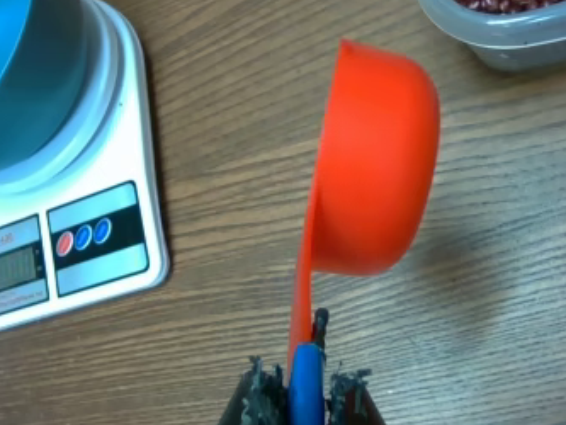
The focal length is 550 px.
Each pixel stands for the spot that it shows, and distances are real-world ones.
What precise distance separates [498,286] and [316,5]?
199mm

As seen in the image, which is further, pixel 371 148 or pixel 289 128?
pixel 289 128

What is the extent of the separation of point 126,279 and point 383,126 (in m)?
0.239

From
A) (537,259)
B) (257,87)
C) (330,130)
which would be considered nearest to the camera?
(330,130)

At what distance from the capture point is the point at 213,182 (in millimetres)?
335

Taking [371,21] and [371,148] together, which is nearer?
[371,148]

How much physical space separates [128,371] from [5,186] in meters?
0.137

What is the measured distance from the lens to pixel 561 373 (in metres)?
0.237

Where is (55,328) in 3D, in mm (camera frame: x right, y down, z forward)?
(-142, 73, 357)

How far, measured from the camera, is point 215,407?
301mm

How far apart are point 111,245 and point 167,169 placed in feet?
0.190

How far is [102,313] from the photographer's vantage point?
345mm

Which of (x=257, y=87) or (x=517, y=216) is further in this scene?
(x=257, y=87)

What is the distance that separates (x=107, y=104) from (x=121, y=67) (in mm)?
27

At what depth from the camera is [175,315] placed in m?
0.324

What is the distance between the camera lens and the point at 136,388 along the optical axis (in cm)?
32.3

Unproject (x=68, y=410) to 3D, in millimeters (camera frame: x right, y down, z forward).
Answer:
(-127, 118, 338)

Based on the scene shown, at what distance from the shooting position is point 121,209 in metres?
0.332

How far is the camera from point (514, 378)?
0.244 meters

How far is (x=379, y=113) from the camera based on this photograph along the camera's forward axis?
4.86 inches

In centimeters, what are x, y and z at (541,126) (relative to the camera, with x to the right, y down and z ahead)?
(12.8, -4.3, 26.5)

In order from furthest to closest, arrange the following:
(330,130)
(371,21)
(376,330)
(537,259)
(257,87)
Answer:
1. (257,87)
2. (371,21)
3. (376,330)
4. (537,259)
5. (330,130)

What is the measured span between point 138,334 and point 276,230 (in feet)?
0.339
